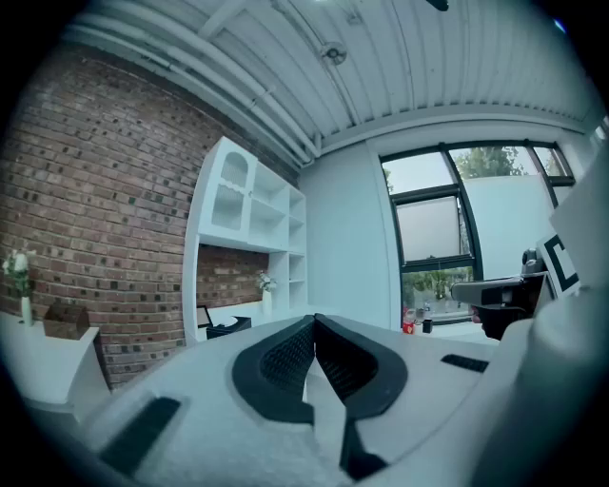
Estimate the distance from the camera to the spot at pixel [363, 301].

1.28 m.

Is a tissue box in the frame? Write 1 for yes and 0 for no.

1

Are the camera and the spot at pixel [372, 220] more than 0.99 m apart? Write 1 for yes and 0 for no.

1

